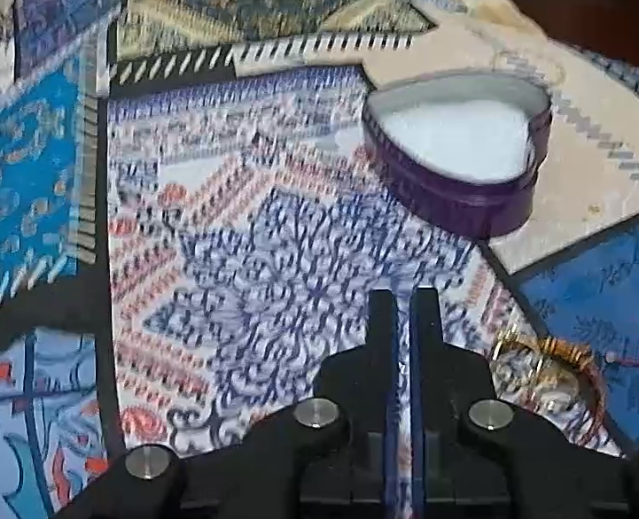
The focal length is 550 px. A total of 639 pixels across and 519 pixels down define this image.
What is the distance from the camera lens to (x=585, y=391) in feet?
0.62

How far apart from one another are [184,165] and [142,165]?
0.02m

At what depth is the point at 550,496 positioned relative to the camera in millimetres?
65

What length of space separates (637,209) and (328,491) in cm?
23.3

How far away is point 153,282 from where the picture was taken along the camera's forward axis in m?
0.23

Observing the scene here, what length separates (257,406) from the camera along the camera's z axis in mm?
184

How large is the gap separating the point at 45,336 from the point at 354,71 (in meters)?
0.25

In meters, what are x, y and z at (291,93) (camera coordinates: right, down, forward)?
(-0.019, -0.102, 0.327)

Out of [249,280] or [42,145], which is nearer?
[249,280]

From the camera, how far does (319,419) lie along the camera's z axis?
87mm

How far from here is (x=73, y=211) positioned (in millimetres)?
248

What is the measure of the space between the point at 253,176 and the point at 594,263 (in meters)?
0.18

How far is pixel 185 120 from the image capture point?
310 millimetres

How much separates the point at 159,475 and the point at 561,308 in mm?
190

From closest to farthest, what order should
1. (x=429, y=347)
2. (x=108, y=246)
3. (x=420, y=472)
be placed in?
(x=420, y=472), (x=429, y=347), (x=108, y=246)

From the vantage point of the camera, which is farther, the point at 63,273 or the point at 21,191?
the point at 21,191

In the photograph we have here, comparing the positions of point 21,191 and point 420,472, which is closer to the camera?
point 420,472

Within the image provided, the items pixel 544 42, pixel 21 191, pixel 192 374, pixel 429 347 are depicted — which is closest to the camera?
pixel 429 347

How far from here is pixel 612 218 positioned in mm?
239

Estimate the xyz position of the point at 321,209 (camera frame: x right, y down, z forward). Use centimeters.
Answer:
(0.1, -2.5, 26.8)

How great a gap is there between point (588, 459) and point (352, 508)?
0.04 meters

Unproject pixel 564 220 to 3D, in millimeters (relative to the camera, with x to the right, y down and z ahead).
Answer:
(118, -16, 245)

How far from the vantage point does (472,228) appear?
0.24 metres
